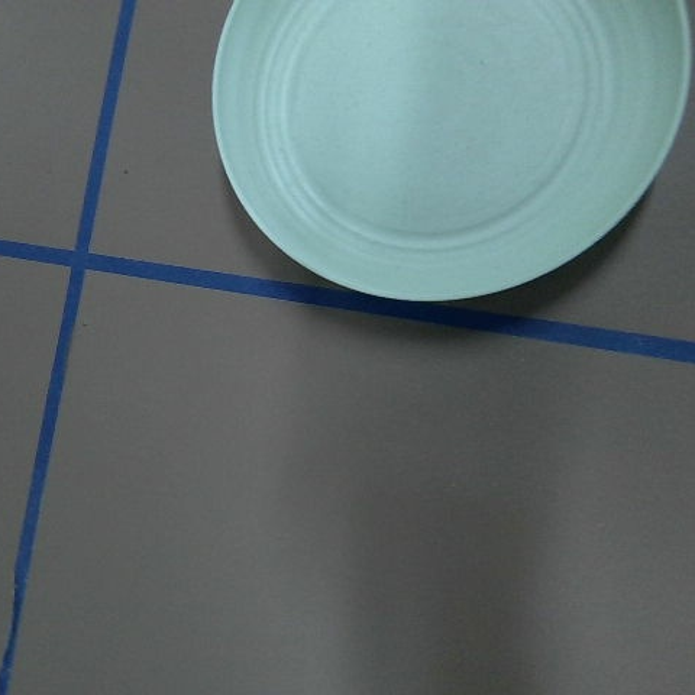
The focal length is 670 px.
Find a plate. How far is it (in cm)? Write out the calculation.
Pixel: (423, 148)
Endpoints: (220, 149), (669, 149)
Span in pixels = 669 - 220 = 449 px
Real span: about 21.4 cm
Distance = focal length * real span / span in pixels = 670 * 21.4 / 449 = 31.9 cm
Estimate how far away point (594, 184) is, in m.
0.32
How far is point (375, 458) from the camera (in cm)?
35.5
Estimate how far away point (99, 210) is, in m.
0.41
